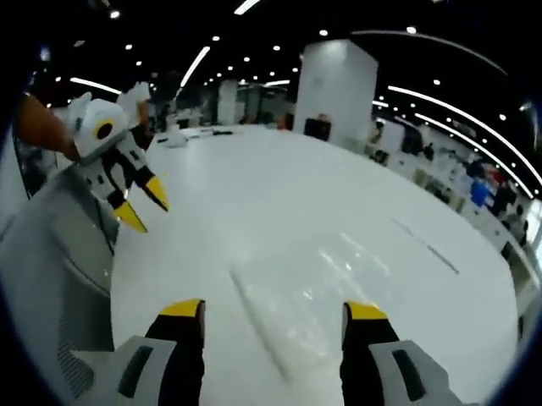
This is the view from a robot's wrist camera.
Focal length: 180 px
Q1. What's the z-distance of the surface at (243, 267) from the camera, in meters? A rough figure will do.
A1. 0.22 meters.

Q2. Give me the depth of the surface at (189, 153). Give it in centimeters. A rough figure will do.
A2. 56 centimeters.

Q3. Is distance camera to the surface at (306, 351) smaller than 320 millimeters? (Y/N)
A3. Y.

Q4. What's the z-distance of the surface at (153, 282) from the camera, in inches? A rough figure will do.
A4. 7 inches.

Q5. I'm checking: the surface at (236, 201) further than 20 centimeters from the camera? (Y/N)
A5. Y.

